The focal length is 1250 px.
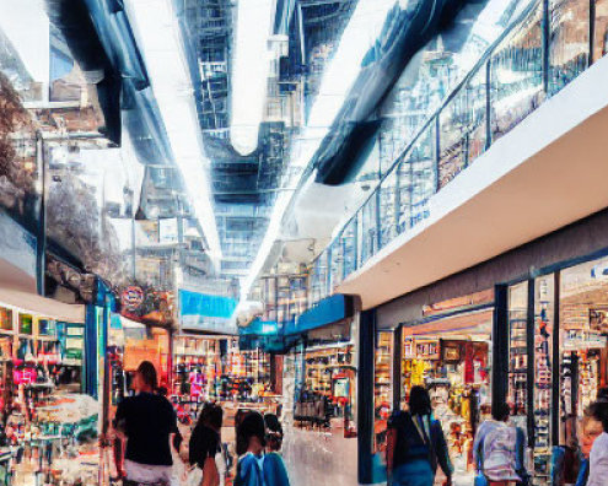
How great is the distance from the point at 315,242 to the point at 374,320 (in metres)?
4.58

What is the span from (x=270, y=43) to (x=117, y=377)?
872cm

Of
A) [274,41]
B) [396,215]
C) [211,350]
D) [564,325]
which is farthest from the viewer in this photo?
[211,350]

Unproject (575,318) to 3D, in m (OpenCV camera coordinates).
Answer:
(3.02, 0.85, 13.78)

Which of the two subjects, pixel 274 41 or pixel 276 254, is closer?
pixel 274 41

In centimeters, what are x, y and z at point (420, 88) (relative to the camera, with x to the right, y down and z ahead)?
(140, -185, 1493)

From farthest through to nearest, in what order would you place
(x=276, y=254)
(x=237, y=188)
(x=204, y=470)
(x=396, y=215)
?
(x=276, y=254) > (x=237, y=188) > (x=396, y=215) > (x=204, y=470)

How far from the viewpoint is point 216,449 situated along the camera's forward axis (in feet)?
32.0

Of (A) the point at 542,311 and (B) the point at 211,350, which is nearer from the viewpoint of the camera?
(A) the point at 542,311

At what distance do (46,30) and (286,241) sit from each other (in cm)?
1952

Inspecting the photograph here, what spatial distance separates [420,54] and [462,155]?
3.88 feet

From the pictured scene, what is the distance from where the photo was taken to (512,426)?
10256mm

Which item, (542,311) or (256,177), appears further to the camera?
(256,177)

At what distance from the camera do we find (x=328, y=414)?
38196mm

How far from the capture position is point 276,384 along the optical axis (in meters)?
63.1

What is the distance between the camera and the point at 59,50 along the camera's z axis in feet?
33.1

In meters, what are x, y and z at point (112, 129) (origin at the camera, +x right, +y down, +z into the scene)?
(-1.83, -1.09, 12.21)

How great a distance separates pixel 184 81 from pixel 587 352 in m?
5.29

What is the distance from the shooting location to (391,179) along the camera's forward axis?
17630 mm

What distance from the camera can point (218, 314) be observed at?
3778 centimetres

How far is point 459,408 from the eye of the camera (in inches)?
912

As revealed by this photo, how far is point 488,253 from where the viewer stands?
55.0 feet

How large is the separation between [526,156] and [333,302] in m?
15.1
